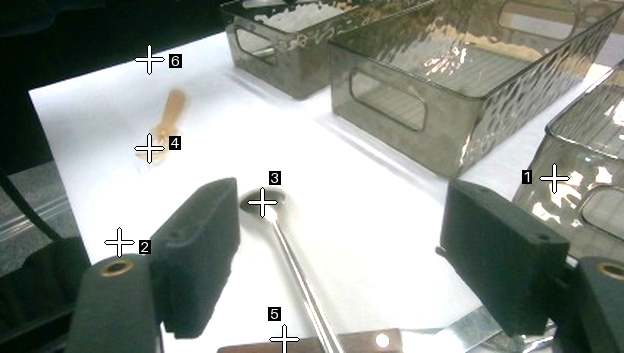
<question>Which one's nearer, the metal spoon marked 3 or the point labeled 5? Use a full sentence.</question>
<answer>Looking at the metal spoon marked 3 and the point labeled 5, what sits nearer the lens is the point labeled 5.</answer>
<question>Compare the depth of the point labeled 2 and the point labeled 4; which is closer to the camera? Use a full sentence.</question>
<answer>Looking at the point labeled 2 and the point labeled 4, the camera sits closer to the point labeled 2.</answer>
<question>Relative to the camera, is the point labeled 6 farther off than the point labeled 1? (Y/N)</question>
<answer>Y.</answer>
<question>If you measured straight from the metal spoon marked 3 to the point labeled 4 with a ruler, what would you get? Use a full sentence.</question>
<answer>The real-world distance between the metal spoon marked 3 and the point labeled 4 is approximately 5.9 inches.</answer>
